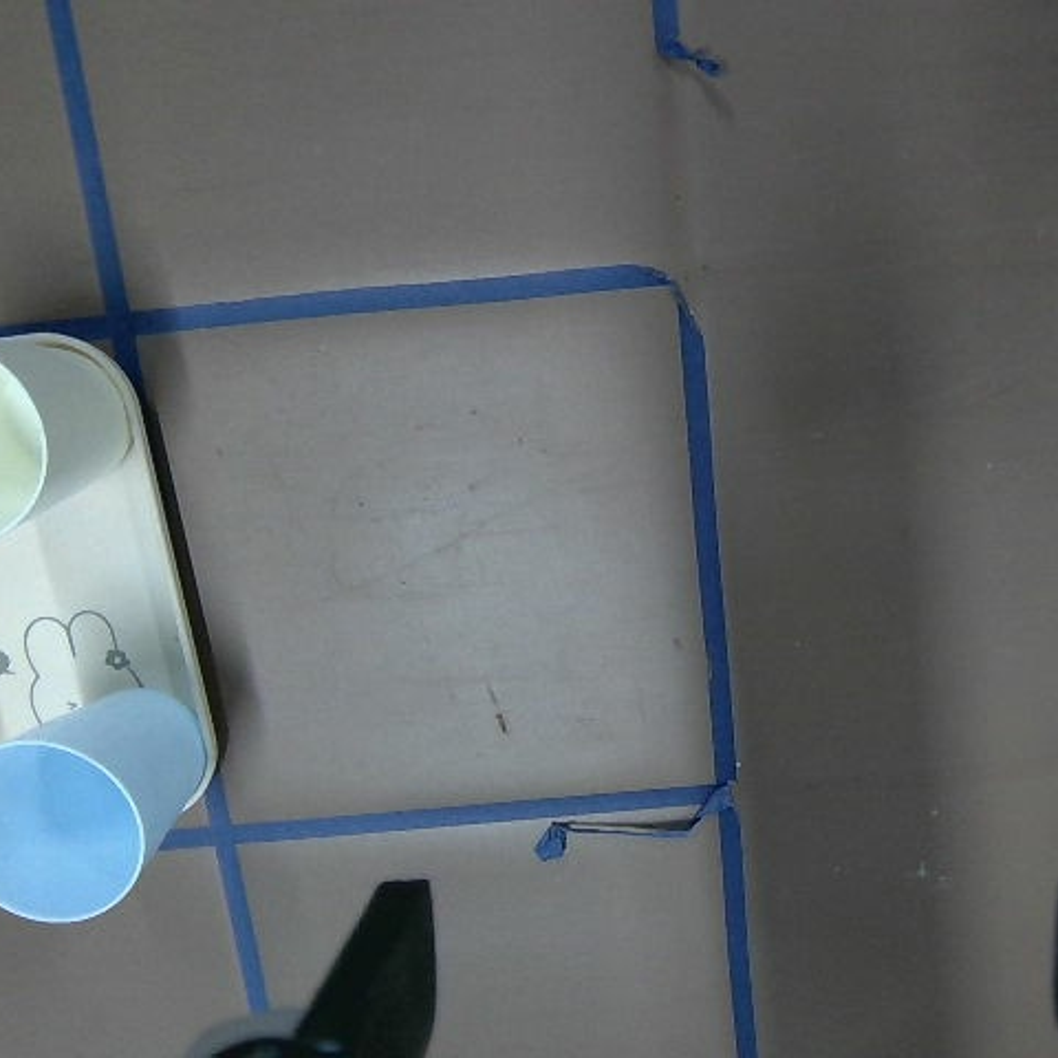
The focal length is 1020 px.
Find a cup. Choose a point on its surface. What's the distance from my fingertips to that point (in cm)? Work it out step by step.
Where the fingertips would meet: pixel (755, 899), depth ≈ 16.0 cm
Cup: pixel (76, 803), depth ≈ 45.1 cm
Forward = object depth − fingertip depth = 45.1 − 16.0 = 29.1 cm
Right of the fingertips ≈ -27.7 cm
Down from the fingertips ≈ 6.2 cm
Distance = √(forward² + right² + down²) = √(29.1² + (-27.7)² + 6.2²) = 40.7 cm
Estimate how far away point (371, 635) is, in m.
0.463
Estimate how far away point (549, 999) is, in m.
0.505
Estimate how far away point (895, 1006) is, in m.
0.507
